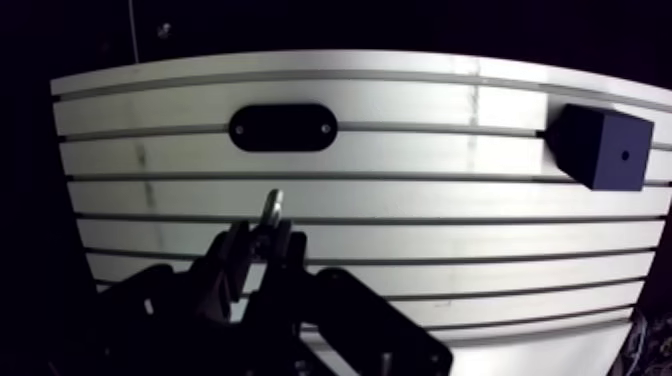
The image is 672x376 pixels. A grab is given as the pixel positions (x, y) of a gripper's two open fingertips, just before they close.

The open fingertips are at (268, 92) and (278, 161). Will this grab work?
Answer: Yes

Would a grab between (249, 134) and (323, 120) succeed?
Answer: No

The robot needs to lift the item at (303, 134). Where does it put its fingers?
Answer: [[282, 94], [284, 159]]

